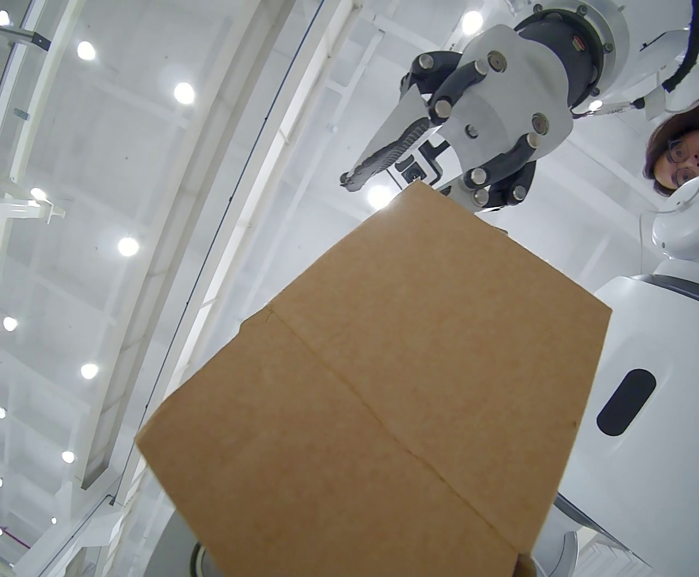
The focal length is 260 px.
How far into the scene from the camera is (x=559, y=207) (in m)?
2.79

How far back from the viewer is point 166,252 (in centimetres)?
286.0

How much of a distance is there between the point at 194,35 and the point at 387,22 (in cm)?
206.6

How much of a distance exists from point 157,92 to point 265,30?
52.72 inches

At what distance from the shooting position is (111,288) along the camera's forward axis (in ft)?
10.41

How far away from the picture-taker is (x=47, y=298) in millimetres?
3284

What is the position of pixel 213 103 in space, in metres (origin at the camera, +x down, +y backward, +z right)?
(-1.728, -2.433, -1.120)

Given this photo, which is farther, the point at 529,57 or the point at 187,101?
the point at 187,101

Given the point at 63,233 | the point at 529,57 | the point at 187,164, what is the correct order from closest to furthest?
1. the point at 529,57
2. the point at 187,164
3. the point at 63,233

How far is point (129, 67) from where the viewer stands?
2.71m

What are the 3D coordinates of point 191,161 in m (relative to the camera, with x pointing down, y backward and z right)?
(-1.246, -2.624, -1.415)

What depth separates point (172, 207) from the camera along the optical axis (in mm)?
2694

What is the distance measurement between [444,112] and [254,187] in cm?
275.3

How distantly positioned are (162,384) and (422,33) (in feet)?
15.64

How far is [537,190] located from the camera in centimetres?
281.2

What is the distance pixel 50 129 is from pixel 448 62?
4701mm

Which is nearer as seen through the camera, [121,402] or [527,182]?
[527,182]

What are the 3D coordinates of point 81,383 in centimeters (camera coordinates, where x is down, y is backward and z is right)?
(134.2, -347.3, -338.2)

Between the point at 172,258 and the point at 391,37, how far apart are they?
3419mm

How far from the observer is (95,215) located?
302.5 centimetres

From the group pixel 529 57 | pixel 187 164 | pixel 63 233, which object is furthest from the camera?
pixel 63 233

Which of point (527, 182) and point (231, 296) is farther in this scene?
point (231, 296)

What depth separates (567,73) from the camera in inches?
4.94
